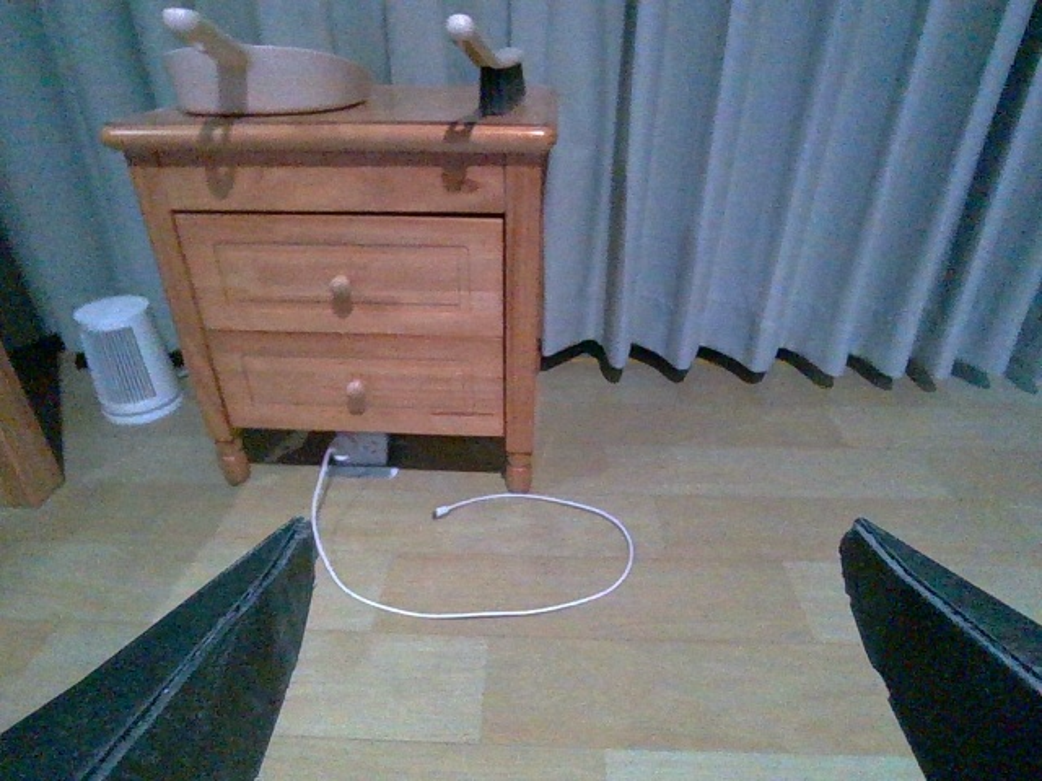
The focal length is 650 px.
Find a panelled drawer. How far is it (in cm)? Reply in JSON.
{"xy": [269, 272], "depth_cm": 77.8}
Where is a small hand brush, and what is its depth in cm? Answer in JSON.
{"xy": [500, 65], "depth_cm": 75.6}
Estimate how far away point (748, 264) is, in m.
1.006
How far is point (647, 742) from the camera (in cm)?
63.6
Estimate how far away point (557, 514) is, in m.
0.924
